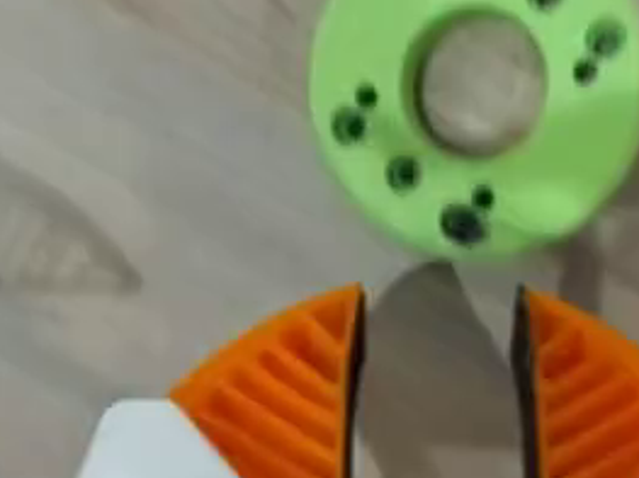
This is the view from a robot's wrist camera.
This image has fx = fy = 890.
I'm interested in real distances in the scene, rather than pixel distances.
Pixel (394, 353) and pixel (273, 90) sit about 8.6 centimetres from each other.
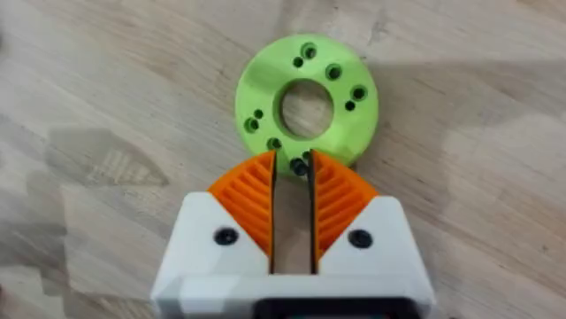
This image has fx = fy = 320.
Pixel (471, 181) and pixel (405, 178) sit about 4.1 centimetres from each other.
